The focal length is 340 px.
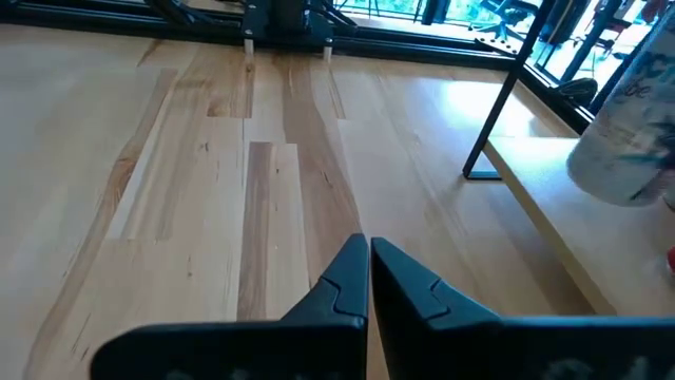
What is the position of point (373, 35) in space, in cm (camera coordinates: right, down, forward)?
(4.7, -24.8, 54.4)

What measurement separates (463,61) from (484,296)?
1.400ft

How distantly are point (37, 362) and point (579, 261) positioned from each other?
0.30m

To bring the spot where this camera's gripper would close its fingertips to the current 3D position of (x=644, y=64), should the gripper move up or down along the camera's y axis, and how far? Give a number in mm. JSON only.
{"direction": "up", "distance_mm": 89}

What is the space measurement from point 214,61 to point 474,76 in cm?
37.7

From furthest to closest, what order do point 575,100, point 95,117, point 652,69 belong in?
1. point 575,100
2. point 95,117
3. point 652,69

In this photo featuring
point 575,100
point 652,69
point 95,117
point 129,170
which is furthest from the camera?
point 575,100

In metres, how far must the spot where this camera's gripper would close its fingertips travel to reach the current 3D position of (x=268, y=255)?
0.14

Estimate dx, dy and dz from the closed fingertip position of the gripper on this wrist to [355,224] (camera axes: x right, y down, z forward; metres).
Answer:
(-0.001, 0.007, 0.157)

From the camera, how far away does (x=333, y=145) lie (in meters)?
0.34

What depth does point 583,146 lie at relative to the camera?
23.3 cm

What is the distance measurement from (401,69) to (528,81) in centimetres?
20.5

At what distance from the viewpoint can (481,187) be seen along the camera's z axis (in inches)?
12.84

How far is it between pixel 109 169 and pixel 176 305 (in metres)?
0.14

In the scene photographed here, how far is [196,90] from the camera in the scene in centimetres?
37.2

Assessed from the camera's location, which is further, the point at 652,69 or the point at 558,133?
the point at 558,133

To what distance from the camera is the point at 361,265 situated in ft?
0.26

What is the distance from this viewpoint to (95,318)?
186mm

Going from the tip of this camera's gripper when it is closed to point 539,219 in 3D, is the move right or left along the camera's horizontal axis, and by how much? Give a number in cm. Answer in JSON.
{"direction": "right", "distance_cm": 12.9}

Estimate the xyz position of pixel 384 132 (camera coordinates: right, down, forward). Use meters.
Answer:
(0.043, -0.063, 0.369)

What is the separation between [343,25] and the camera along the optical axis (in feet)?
1.69

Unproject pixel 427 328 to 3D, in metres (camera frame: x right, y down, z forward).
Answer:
(0.014, 0.023, 0.057)

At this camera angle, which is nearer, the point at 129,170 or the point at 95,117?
the point at 129,170

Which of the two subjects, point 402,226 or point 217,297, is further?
point 402,226

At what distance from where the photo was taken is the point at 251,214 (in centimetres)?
25.7

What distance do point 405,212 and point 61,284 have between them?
0.773 ft

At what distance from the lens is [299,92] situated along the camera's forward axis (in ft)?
1.33
